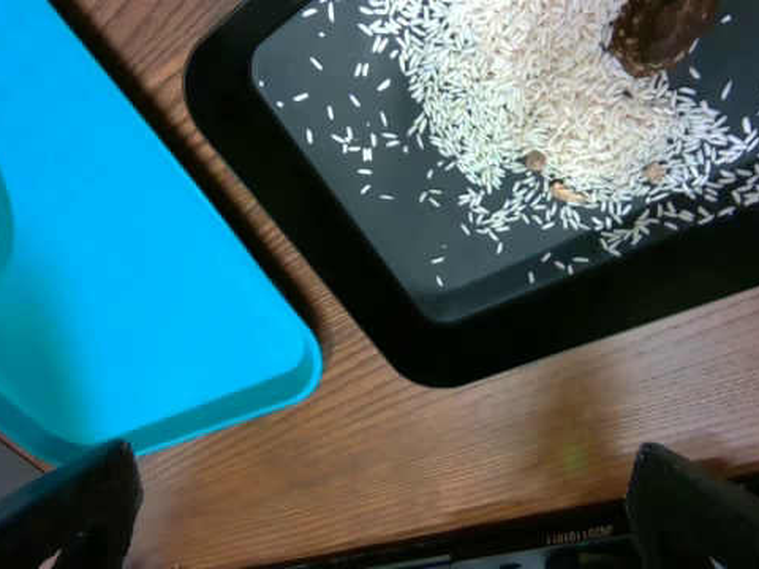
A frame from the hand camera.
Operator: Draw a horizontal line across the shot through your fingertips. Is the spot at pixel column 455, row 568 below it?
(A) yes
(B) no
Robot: A
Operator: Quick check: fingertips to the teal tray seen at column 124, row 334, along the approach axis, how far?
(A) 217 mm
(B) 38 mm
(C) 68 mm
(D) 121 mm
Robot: A
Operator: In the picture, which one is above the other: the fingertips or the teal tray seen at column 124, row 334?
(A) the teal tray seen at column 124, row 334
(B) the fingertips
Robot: A
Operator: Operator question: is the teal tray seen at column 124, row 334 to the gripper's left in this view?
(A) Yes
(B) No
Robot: A
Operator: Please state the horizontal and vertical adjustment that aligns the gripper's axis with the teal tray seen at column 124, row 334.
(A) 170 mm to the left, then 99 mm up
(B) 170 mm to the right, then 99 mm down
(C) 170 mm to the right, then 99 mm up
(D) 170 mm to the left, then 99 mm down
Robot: D
